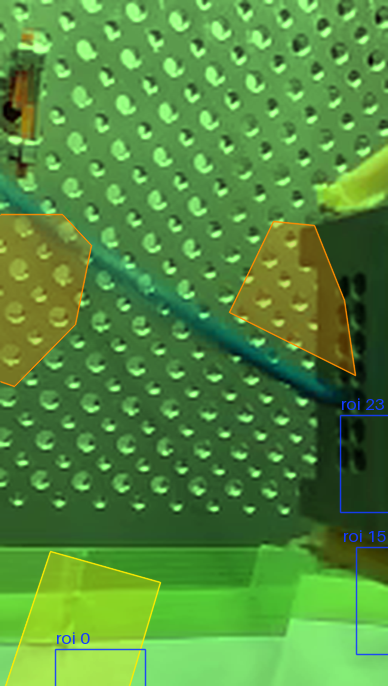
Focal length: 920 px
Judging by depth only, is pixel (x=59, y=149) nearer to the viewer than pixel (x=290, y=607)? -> Yep
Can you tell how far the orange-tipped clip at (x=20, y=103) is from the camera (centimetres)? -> 41.2
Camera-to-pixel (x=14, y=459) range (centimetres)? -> 44.2
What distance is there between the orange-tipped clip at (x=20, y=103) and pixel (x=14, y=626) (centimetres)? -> 24.9
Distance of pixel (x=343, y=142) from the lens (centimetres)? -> 46.2
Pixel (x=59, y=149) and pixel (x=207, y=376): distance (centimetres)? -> 13.0
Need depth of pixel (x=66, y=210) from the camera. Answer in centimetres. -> 42.9
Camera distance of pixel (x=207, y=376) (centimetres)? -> 46.3
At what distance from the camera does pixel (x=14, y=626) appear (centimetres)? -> 45.6
